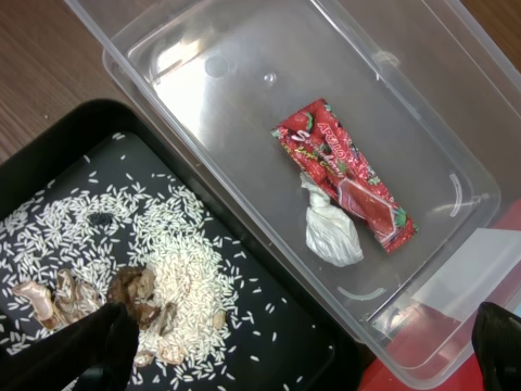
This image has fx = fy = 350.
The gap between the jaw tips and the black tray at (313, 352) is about 21 cm.
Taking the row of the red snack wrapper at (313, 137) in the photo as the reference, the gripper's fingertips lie below it.
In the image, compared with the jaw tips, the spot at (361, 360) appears lower.
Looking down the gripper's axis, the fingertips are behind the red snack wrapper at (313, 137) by 20 cm.
